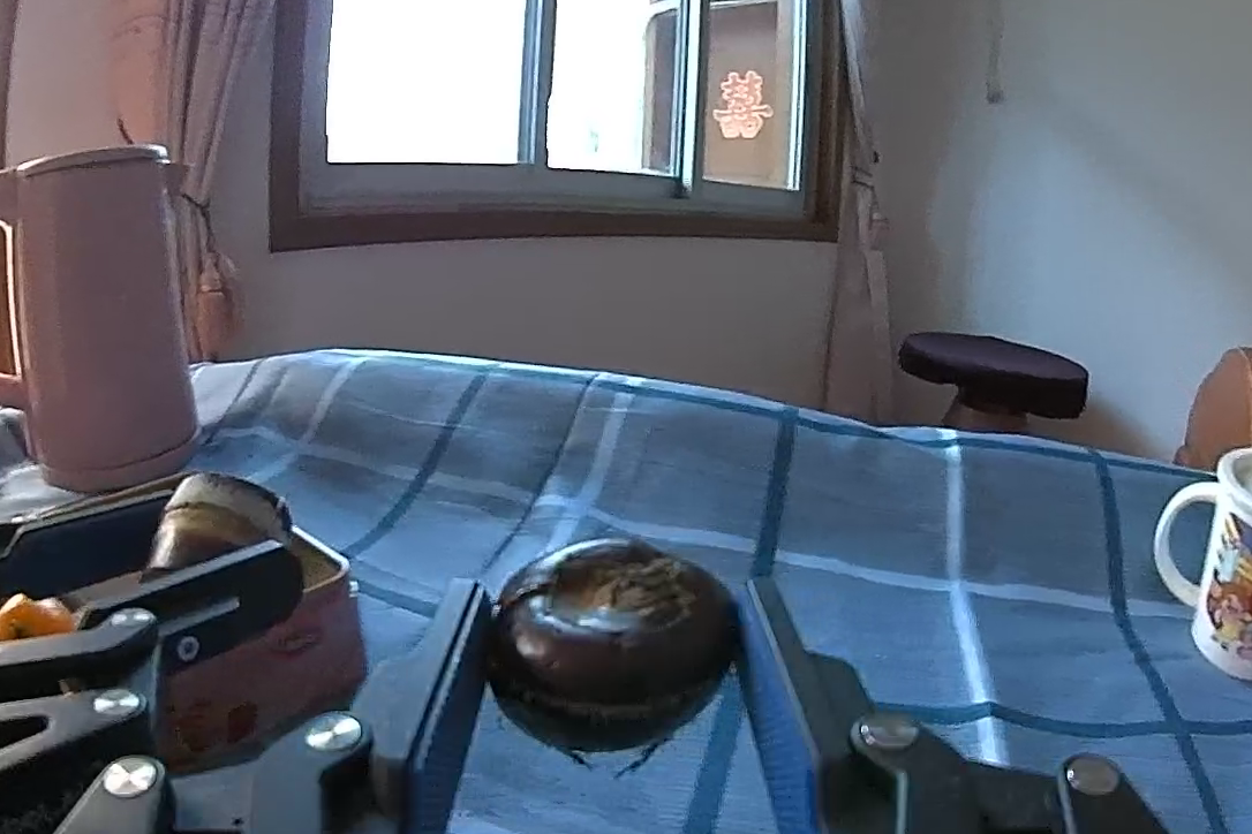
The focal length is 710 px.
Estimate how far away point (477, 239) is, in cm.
142.6
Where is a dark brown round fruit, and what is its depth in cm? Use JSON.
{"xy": [611, 636], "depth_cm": 10.5}
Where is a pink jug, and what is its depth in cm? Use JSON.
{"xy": [98, 386], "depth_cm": 38.5}
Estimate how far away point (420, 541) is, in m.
0.365
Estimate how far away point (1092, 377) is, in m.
2.008
